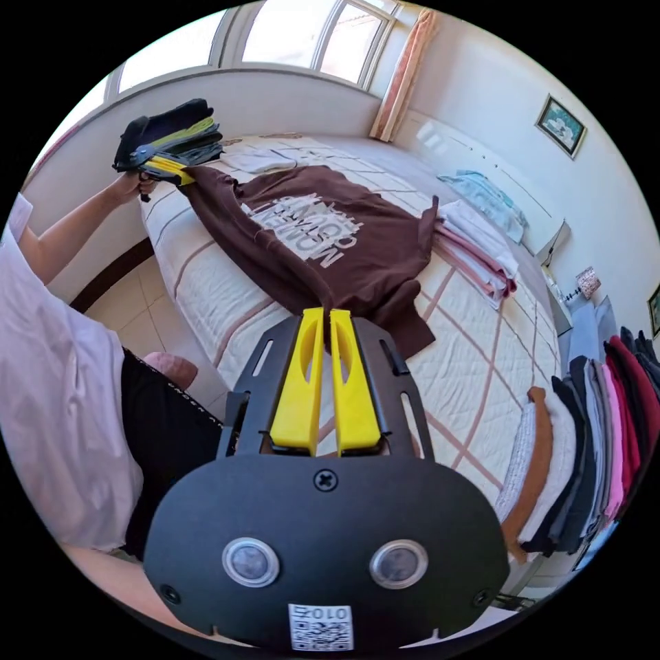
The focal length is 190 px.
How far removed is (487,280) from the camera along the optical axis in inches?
15.19

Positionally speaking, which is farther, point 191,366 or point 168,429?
point 191,366

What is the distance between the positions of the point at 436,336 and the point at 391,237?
0.790 feet

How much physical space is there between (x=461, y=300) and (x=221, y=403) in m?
0.93

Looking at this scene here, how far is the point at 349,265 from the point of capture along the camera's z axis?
331 mm

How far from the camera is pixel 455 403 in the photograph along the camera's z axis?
26.0 cm

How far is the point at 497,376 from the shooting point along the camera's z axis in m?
0.31

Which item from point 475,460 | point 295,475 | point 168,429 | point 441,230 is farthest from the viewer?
point 441,230

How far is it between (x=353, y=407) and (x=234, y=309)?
254mm

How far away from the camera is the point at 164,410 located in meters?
0.21

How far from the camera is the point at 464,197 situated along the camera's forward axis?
3.382 feet

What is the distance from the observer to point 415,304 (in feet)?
1.09

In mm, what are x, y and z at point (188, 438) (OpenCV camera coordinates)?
(-198, 142, 203)

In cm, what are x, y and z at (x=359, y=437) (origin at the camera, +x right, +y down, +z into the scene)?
(1.0, 3.5, 6.2)

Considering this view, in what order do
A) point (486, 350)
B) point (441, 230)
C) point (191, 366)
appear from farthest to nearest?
point (191, 366), point (441, 230), point (486, 350)

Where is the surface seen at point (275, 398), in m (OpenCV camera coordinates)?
(-0.022, 0.024, 0.072)

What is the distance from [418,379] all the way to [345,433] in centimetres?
24.0

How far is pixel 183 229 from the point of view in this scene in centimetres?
31.4

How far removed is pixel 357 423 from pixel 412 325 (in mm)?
272

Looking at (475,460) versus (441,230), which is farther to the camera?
(441,230)

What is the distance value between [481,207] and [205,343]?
6.083ft

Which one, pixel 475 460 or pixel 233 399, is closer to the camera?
pixel 233 399

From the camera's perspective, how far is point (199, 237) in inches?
12.01
